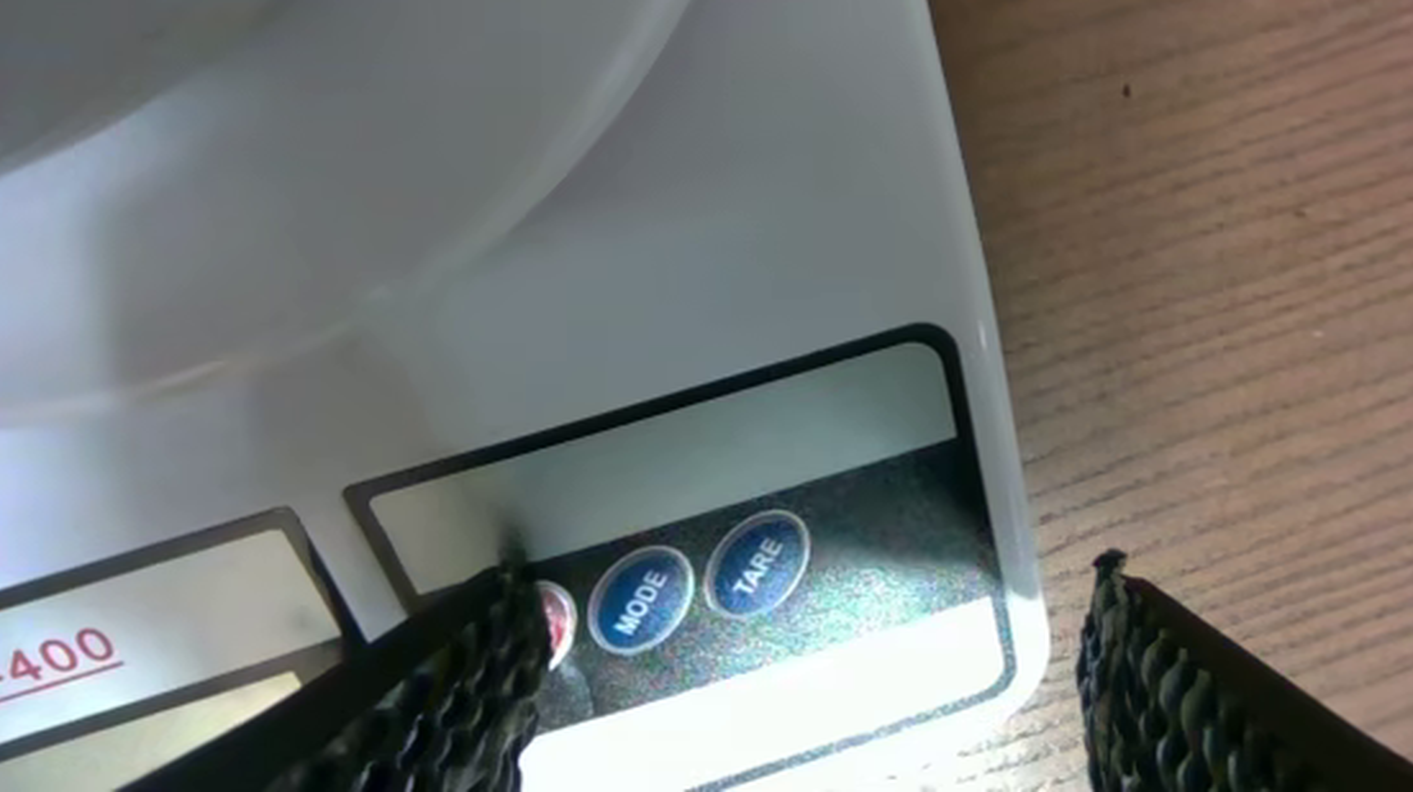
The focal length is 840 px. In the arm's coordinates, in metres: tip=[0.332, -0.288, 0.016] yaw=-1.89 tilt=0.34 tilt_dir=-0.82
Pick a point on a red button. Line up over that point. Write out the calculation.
Red button: pixel (557, 618)
Where the gripper would land: (802, 601)
Error right in the image ≈ -0.028 m
Error up in the image ≈ 0.000 m
Image right, in the arm's axes = (cos(yaw), sin(yaw)) = (cos(-1.89), sin(-1.89)) = (-0.314, -0.949)
Image up, in the arm's axes = (-sin(yaw), cos(yaw)) = (0.949, -0.314)
Move = error right × image right + error up × image up = -0.028 × (-0.314, -0.949) + 0.000 × (0.949, -0.314) = (0.009, 0.027) m
Target = tip + move = (0.332, -0.288) + (0.009, 0.027) = (0.341, -0.261) m
Length of the move = √(0.009² + 0.027²) = 0.028 m
Lined up before moving (within 0.02 m)? 0.028 ≥ 0.02, so no
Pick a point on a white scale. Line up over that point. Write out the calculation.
White scale: pixel (839, 203)
Where the gripper would land: (802, 601)
Error right in the image ≈ 0.003 m
Error up in the image ≈ 0.048 m
Image right, in the arm's axes = (cos(yaw), sin(yaw)) = (cos(-1.89), sin(-1.89)) = (-0.314, -0.949)
Image up, in the arm's axes = (-sin(yaw), cos(yaw)) = (0.949, -0.314)
Move = error right × image right + error up × image up = 0.003 × (-0.314, -0.949) + 0.048 × (0.949, -0.314) = (0.045, -0.018) m
Target = tip + move = (0.332, -0.288) + (0.045, -0.018) = (0.377, -0.306) m
Length of the move = √(0.045² + (-0.018)²) = 0.048 m
Lined up before moving (within 0.02 m)? 0.048 ≥ 0.02, so no
